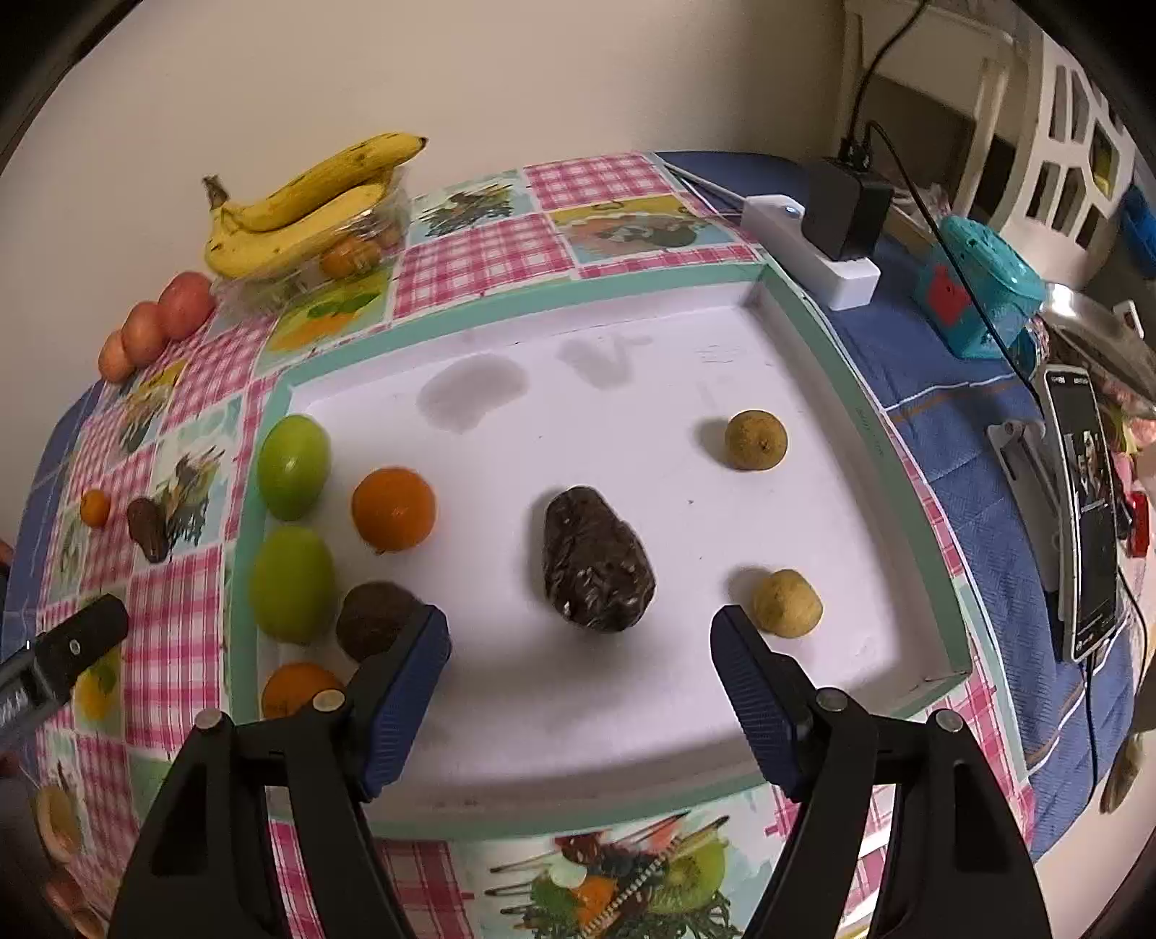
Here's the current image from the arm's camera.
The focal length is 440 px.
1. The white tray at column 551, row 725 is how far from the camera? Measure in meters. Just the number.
0.145
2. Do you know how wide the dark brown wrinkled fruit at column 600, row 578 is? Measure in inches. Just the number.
1.4
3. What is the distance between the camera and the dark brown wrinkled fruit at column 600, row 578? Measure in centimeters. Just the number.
13.7
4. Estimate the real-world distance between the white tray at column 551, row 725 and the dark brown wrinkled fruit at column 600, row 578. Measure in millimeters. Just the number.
60
